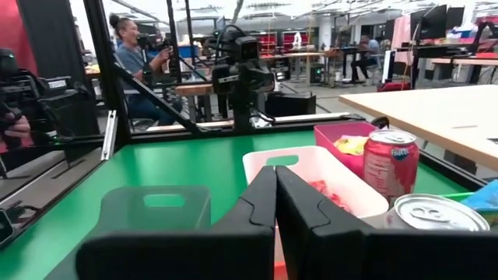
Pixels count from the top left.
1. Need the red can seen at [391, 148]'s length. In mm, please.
around 96 millimetres
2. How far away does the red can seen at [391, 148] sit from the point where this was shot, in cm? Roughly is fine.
around 31 centimetres
